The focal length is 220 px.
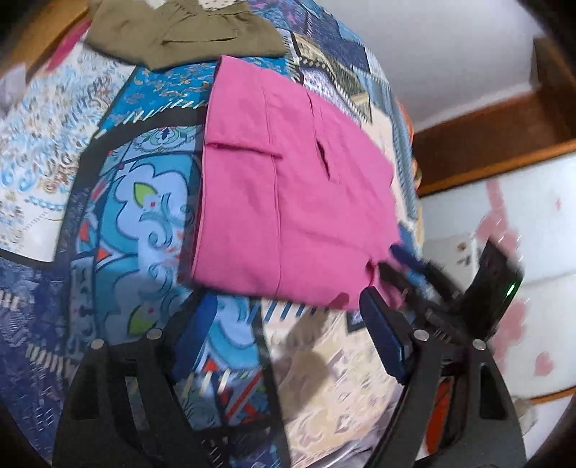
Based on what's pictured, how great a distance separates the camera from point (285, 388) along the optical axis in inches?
4.02

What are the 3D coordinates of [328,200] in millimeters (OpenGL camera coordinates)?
(28, 22, -154)

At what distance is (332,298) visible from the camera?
0.448 feet

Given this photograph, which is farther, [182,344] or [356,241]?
[356,241]

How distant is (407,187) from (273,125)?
1.486ft

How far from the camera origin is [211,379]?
0.289 feet

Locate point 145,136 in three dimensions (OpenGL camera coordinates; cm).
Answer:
(-10.8, 7.1, -12.9)

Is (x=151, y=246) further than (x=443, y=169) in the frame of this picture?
No

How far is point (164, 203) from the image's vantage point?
0.368ft

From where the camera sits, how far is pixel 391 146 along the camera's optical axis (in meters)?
0.460

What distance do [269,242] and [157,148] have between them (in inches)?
3.94

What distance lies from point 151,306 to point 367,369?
6.07 inches

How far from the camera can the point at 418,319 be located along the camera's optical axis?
0.150 metres

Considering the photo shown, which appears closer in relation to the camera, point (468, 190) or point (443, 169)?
point (468, 190)

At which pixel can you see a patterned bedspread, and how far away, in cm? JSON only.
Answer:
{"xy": [143, 223], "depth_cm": 10.4}

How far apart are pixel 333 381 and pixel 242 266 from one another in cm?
9.7

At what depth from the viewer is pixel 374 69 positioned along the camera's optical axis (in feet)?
1.595

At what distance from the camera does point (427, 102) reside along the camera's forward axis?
1.614 meters
